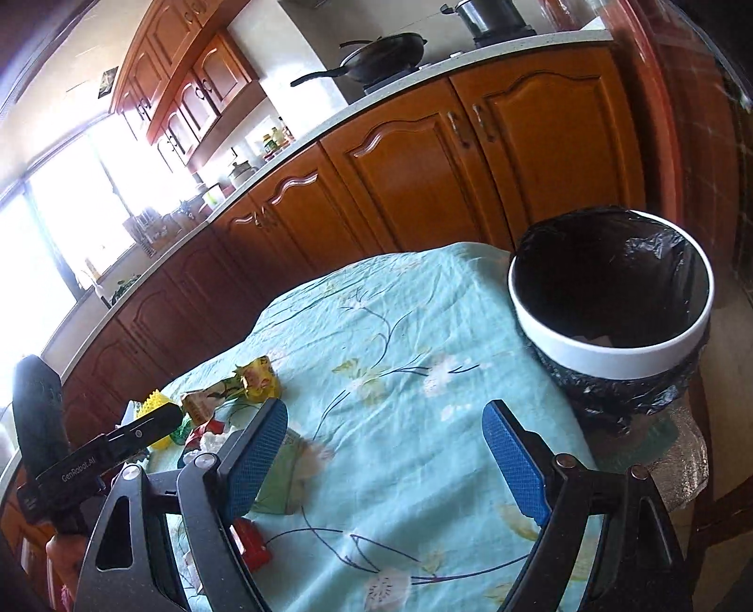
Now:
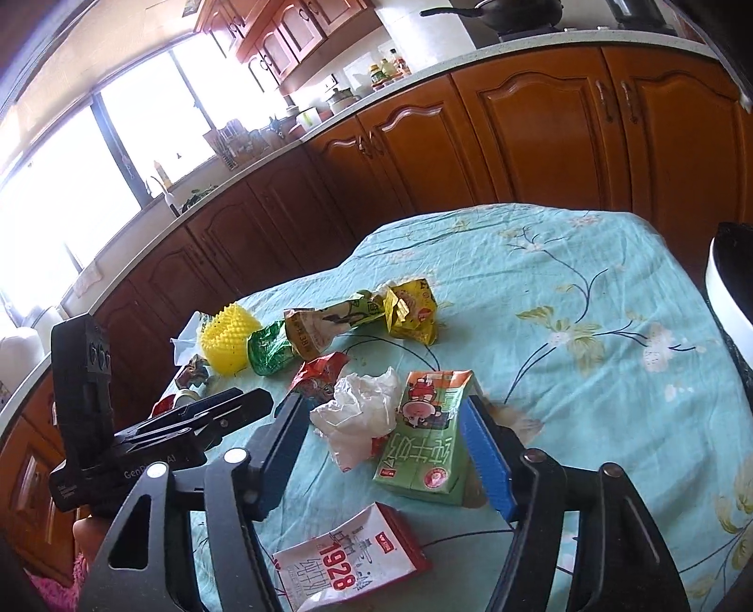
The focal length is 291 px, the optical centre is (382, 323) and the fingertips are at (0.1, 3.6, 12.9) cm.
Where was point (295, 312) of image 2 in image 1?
[187, 394]
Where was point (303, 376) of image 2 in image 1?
[191, 439]
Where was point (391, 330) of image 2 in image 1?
[248, 398]
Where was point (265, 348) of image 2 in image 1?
[179, 423]
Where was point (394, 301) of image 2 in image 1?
[242, 377]
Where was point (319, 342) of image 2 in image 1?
[207, 414]
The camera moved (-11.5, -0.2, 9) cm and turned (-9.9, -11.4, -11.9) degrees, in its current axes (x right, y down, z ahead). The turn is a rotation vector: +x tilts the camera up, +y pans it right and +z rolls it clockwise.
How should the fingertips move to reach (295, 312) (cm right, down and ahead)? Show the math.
In image 1: (187, 394)
Lens distortion: too large to triangulate
Depth ≈ 28.0 cm
Right of the camera ≈ -8.7 cm
Down from the camera ≈ -1.1 cm
From the fingertips = (right, down, depth) - fingertips = (-8.7, -1.1, 28.0) - (0.1, 3.6, 12.9) = (-8.8, -4.7, 15.1) cm
Would closing now pinch that exact spot? no
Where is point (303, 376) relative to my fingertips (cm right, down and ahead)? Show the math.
In image 1: (191, 439)
Lens distortion: too large to triangulate
Depth ≈ 22.2 cm
Right of the camera ≈ -6.3 cm
Down from the camera ≈ 4.2 cm
From the fingertips = (right, down, depth) - fingertips = (-6.3, 4.2, 22.2) - (0.1, 3.6, 12.9) = (-6.4, 0.6, 9.3) cm
Would closing now pinch that exact spot? no
